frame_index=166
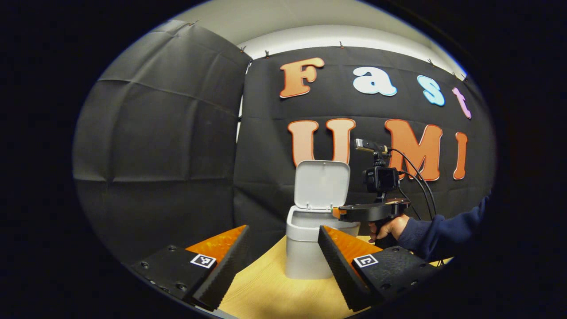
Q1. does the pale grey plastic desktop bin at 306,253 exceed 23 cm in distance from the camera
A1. yes

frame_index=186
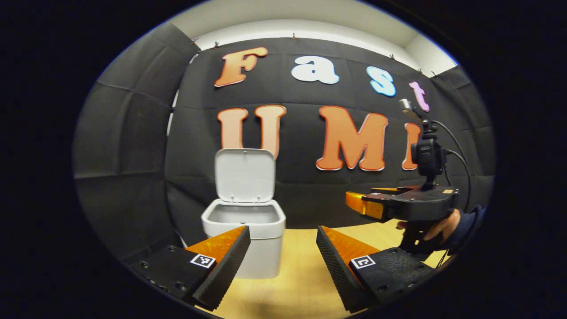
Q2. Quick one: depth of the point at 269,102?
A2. It's roughly 63.1 cm from the lens.

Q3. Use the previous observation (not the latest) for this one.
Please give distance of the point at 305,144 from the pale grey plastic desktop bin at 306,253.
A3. About 56.9 cm apart.

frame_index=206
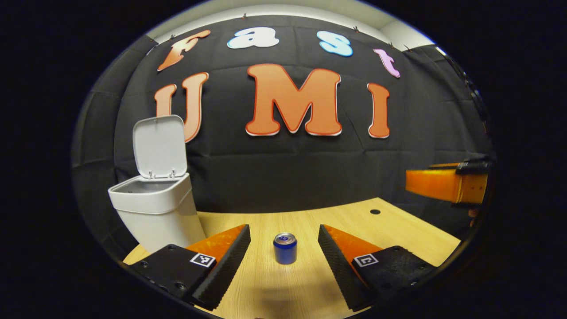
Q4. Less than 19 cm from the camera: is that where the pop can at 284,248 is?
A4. no

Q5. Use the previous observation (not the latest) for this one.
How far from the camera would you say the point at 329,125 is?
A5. Estimated at 59.8 cm.

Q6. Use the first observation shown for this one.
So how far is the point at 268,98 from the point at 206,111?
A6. 40.0 cm

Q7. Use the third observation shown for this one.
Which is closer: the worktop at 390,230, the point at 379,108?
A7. The worktop at 390,230 is closest.

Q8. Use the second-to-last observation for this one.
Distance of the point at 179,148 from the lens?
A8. About 61.9 cm.

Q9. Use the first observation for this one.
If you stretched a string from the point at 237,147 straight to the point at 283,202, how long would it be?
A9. They're about 45.8 cm apart.

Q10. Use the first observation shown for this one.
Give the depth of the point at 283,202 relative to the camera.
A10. Somewhere near 78.2 cm.

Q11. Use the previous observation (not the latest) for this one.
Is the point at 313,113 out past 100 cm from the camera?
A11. no

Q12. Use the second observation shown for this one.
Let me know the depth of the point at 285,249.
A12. About 54.8 cm.

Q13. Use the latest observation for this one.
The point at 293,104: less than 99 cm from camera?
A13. yes

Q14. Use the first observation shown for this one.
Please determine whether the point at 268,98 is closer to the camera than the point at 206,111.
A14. no

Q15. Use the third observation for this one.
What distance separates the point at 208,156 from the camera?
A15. The depth is 51.0 cm.

